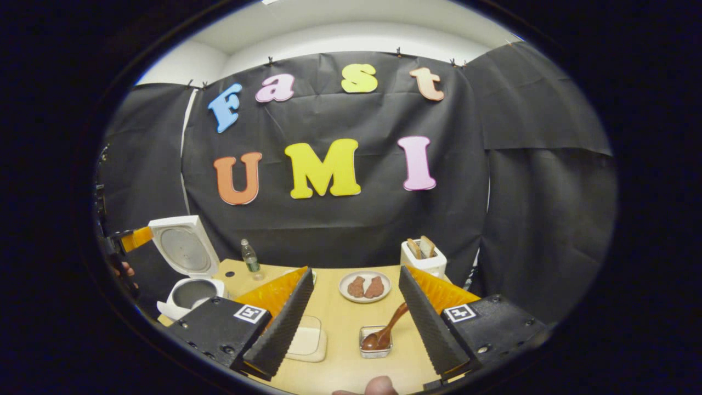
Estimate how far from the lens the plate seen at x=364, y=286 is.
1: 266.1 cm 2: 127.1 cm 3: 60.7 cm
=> 3: 60.7 cm
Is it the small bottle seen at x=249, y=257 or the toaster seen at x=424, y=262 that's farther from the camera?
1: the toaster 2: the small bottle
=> 2: the small bottle
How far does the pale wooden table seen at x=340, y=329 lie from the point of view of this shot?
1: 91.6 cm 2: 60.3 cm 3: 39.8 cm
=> 3: 39.8 cm
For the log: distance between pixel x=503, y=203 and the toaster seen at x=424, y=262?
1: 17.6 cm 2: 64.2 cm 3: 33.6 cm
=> 2: 64.2 cm
